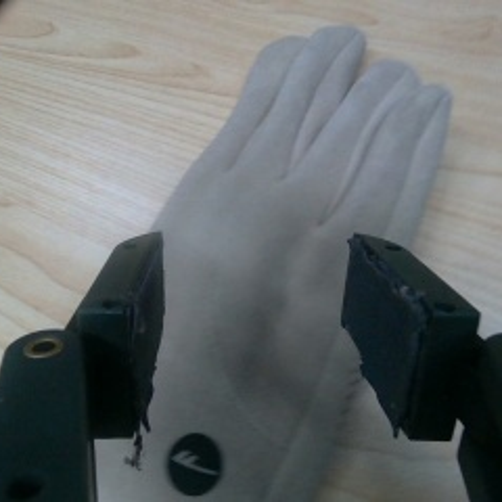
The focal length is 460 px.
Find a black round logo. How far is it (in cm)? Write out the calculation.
Location: (193, 454)
Edge pixels: (168, 464), (220, 464)
Span in pixels = 220 − 168 = 52 px
Physical span ≈ 1.3 cm
Distance = focal length × physical span / span in pixels = 460 × 1.3 / 52 = 11.5 cm
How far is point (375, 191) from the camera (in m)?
0.159
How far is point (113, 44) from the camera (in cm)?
22.0
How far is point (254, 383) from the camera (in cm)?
12.5
